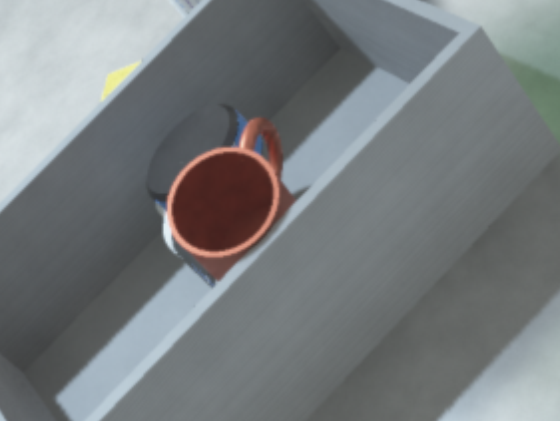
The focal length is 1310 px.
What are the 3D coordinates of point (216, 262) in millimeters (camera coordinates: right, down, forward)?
(-38, 31, 792)

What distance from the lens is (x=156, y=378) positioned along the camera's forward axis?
772 millimetres

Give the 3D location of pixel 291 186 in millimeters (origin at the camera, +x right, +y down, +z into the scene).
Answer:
(9, -18, 988)

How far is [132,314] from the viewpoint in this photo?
998 mm

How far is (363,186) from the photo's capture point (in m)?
0.80

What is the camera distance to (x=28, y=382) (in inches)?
39.90

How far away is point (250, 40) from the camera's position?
3.327ft

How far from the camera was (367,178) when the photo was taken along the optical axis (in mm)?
795

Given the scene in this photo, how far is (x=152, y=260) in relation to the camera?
102.5cm

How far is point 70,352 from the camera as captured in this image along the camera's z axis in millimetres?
1010

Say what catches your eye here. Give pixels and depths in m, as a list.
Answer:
- mug [230, 200]: 0.864 m
